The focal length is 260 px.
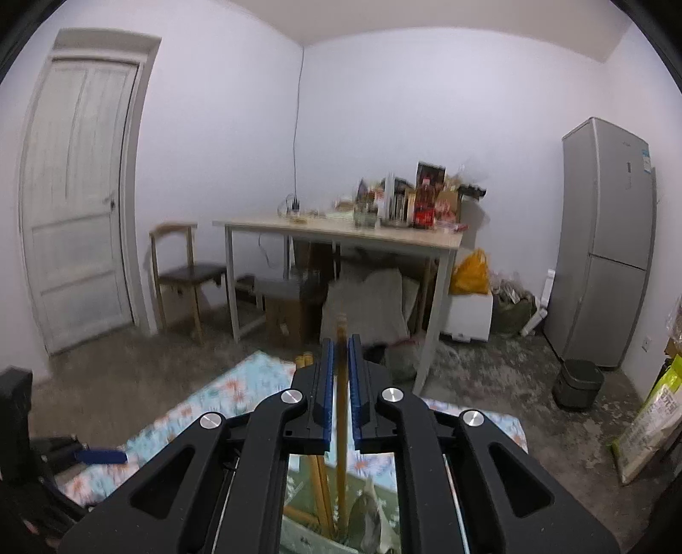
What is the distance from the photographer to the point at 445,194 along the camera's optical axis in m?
1.653

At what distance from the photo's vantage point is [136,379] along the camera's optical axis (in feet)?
3.217

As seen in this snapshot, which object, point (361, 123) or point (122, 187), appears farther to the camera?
point (361, 123)

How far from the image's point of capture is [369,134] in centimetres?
212.7

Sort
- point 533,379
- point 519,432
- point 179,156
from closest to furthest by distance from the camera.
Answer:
point 519,432, point 533,379, point 179,156

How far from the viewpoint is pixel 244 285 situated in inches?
75.47

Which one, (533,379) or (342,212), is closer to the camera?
(533,379)

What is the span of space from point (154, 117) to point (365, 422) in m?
1.944

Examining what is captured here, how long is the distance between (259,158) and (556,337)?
9.267 feet

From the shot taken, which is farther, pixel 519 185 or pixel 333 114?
pixel 333 114

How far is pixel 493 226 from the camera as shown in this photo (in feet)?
6.022

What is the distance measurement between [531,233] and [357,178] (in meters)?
1.586

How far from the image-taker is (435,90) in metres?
1.769

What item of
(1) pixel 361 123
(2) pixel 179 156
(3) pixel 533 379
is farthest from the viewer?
(1) pixel 361 123

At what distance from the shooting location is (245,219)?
4.556ft

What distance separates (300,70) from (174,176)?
191.4 centimetres

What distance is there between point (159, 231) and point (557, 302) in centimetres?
282.4

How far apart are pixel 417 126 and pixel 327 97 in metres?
0.983

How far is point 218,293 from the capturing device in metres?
1.984

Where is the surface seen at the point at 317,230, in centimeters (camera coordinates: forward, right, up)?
(106.0, -9.7, 19.1)

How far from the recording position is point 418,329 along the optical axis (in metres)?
1.593

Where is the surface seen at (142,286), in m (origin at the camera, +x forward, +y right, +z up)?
(1.353, -1.290, -0.056)

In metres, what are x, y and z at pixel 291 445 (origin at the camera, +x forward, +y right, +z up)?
(0.063, -0.014, -0.048)
